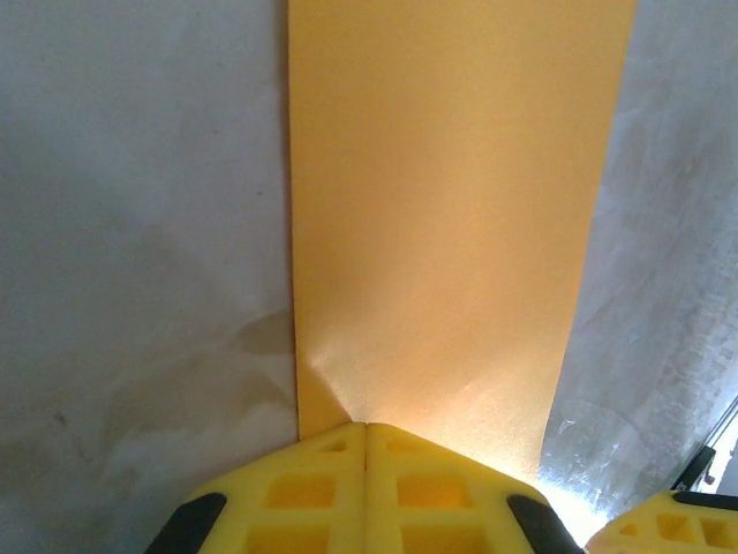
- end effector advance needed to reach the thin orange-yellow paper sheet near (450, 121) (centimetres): 1.8
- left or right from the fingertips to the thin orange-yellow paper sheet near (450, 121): right
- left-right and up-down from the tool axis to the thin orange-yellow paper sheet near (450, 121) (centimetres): 1.5 right, 6.2 up
